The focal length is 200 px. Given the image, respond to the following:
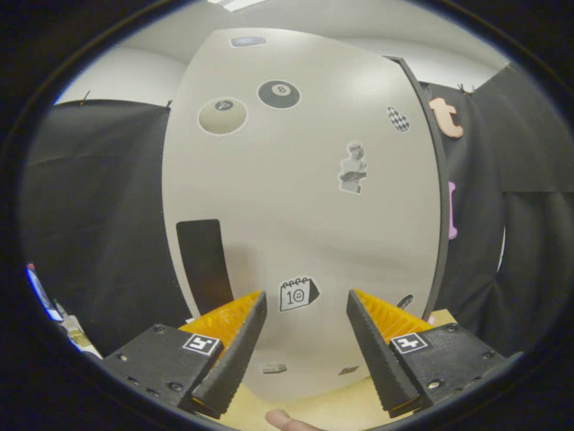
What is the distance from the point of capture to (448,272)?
72.2 centimetres

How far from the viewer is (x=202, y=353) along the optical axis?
0.056 metres

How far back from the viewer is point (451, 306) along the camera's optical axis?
0.713 m

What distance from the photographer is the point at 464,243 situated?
0.678 metres

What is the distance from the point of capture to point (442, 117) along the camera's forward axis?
645 mm

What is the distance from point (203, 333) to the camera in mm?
80

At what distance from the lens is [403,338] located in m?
0.061

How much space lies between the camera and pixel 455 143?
64.3 centimetres

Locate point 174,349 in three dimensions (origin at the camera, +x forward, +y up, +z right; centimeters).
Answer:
(5.3, -6.4, -5.0)

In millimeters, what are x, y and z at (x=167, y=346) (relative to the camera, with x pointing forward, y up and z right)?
(54, -64, -54)

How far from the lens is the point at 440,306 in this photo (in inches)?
29.20

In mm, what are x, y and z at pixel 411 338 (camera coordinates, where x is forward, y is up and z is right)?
(58, -64, 56)
